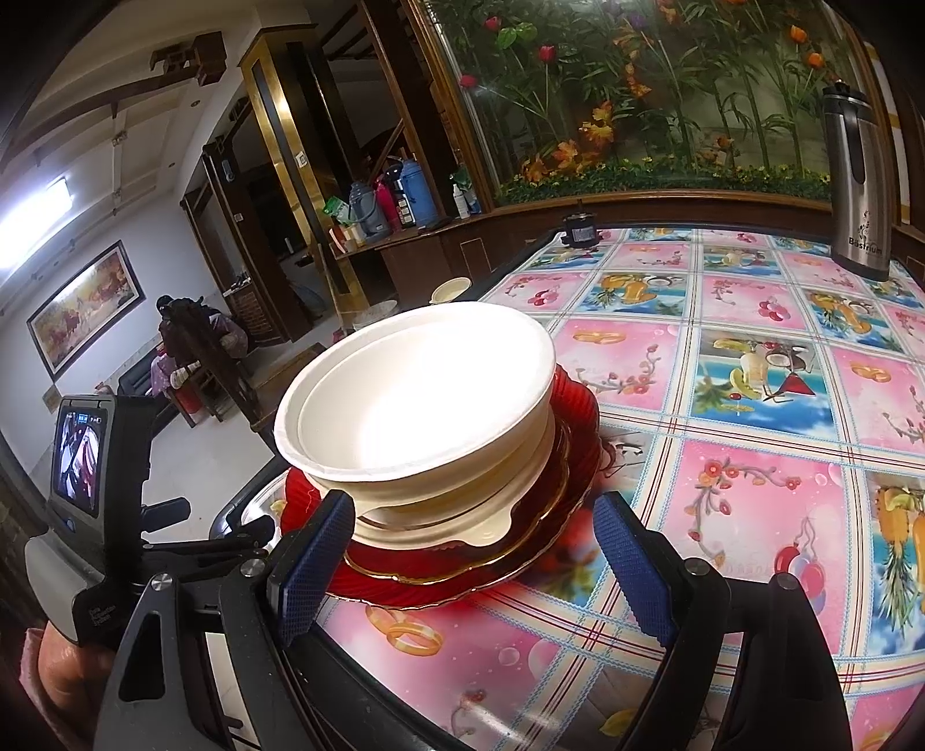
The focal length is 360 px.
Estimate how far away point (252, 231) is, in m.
2.902
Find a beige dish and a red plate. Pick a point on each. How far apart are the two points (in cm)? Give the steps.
Beige dish: at (438, 509), depth ≈ 14.2 cm
Red plate: at (573, 402), depth ≈ 20.5 cm
Difference in the image plane ≈ 8.5 cm
Depth difference = 20.5 - 14.2 = 6.3 cm
Distance = √(difference in the image plane² + depth difference²) = √(8.5² + 6.3²) = 10.6 cm
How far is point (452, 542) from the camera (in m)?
0.144
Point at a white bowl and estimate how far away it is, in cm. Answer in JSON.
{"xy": [422, 389], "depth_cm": 22.0}
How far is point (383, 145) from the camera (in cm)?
179.3
